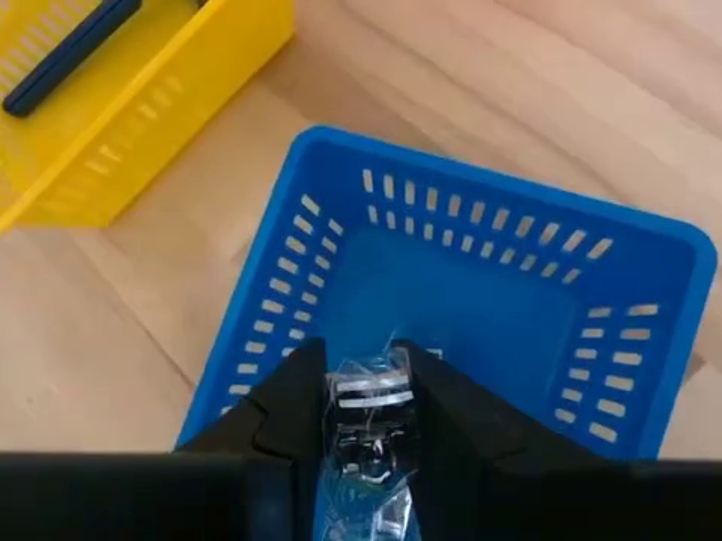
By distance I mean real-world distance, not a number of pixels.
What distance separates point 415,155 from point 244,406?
3.62 inches

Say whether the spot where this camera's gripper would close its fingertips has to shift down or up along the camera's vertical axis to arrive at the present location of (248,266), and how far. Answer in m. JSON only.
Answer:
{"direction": "up", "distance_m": 0.020}

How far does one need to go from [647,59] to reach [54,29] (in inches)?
10.04

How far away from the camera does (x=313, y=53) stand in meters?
0.21

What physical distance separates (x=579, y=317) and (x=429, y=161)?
81 mm

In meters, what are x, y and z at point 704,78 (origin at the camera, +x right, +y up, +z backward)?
(0.123, 0.069, -0.185)

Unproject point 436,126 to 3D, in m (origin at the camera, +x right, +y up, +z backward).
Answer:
(0.030, 0.057, -0.197)

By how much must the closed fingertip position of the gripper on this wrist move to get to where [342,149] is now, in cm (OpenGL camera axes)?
(-0.7, 5.5, -3.4)

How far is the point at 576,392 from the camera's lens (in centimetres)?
15.9

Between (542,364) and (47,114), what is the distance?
248 mm

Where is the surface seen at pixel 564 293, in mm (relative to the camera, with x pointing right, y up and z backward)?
(70, -8, -175)

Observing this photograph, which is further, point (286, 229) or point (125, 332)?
point (125, 332)

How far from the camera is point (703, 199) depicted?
0.584 ft

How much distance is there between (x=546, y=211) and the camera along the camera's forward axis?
0.14 m

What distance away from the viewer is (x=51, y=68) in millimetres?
216

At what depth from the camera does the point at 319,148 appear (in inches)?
5.74

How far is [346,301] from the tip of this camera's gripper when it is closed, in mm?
81

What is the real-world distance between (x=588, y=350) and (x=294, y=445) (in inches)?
5.08

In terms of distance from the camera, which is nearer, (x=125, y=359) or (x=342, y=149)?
(x=342, y=149)

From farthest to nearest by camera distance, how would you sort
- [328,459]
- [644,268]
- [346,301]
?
[346,301]
[644,268]
[328,459]

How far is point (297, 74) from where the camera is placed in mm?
210

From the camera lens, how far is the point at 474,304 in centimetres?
18.2

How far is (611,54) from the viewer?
19.1cm

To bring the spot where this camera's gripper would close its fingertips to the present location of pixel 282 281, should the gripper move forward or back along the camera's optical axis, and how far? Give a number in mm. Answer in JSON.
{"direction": "forward", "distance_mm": 48}

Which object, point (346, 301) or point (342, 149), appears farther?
point (346, 301)

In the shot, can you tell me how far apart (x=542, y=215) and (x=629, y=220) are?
0.82 inches

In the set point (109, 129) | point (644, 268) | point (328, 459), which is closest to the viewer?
point (328, 459)
